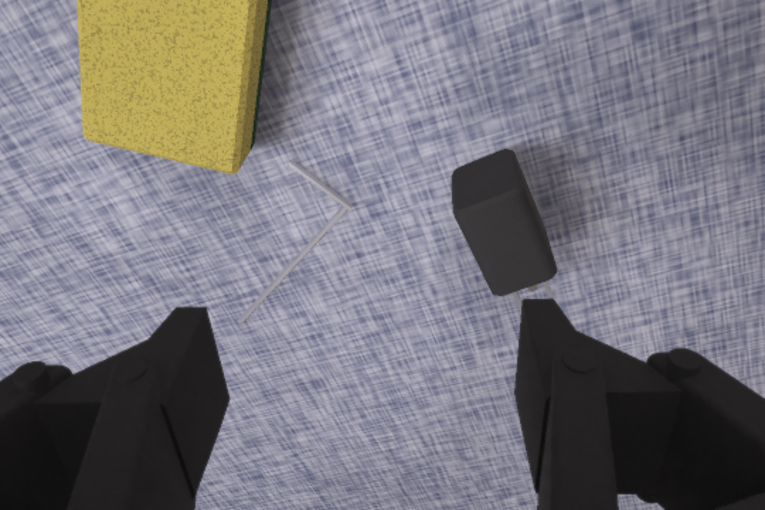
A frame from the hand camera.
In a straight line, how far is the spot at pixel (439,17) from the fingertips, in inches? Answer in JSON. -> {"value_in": 5.8}
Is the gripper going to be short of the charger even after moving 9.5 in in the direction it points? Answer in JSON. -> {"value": false}
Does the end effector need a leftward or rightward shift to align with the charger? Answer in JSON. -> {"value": "right"}
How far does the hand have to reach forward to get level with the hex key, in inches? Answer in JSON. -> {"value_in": 5.6}
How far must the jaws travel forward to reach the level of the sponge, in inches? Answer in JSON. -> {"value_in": 4.7}
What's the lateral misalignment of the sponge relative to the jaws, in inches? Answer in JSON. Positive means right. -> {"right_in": -2.8}
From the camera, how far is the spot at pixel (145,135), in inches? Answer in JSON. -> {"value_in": 8.6}
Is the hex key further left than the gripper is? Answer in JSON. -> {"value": true}
